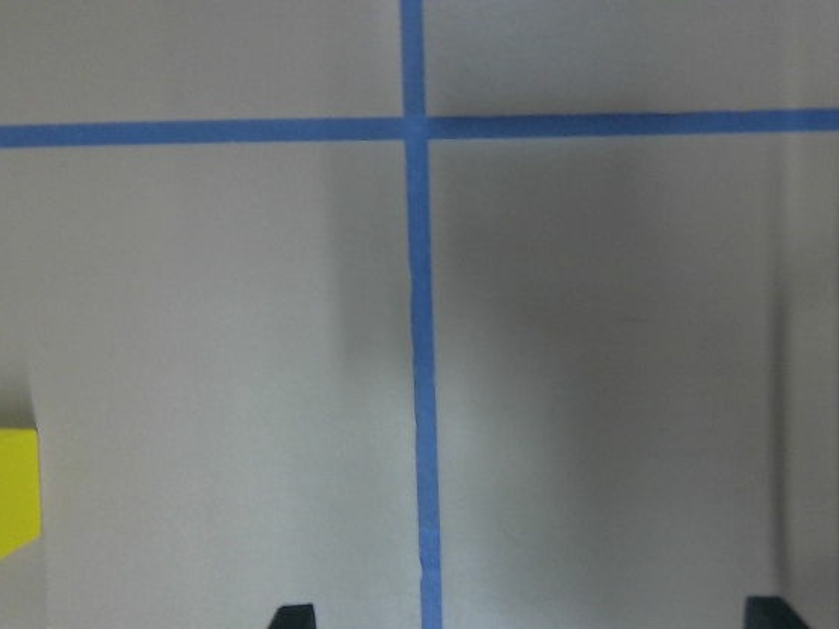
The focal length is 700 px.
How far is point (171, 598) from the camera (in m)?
0.34
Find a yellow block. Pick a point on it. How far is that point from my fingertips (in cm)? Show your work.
Where the fingertips would meet: pixel (525, 617), depth ≈ 16.0 cm
Yellow block: pixel (11, 469), depth ≈ 31.0 cm
Ahead = object depth - fingertip depth = 31.0 - 16.0 = 15.0 cm
Right of the fingertips ≈ -21.6 cm
Down from the fingertips ≈ -1.1 cm
Distance = √(ahead² + right² + down²) = √(15.0² + (-21.6)² + (-1.1)²) = 26.3 cm
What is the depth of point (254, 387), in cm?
32.6
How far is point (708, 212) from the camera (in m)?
0.32
